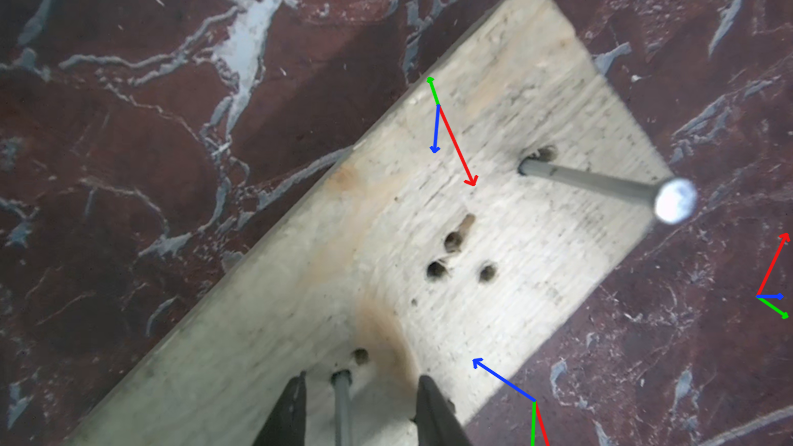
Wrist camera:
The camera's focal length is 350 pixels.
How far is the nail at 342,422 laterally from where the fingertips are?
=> Left 0.005 metres.
